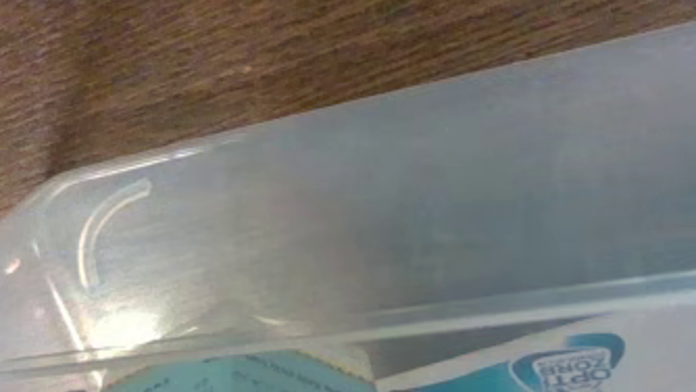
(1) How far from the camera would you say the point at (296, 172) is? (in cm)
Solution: roughly 12.3 cm
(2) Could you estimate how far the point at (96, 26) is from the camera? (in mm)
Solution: roughly 115 mm
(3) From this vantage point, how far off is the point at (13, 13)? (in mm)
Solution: roughly 116 mm
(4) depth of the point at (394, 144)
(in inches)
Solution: roughly 4.7 in
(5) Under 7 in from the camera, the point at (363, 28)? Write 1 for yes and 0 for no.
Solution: 1
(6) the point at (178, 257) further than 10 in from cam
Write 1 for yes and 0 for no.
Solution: 0
